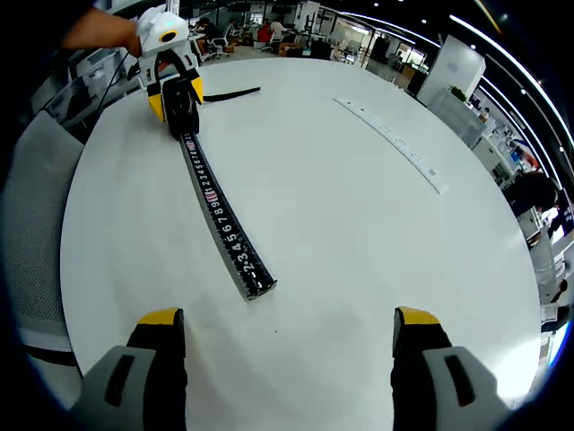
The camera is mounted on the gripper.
is the spot at (443, 174) nearer to camera compared to the spot at (148, 192) -> No.
Can you tell how far the spot at (224, 255) is from the camera? -> 6.2 in.
Report the depth value at the spot at (437, 269). -> 7.0 in.
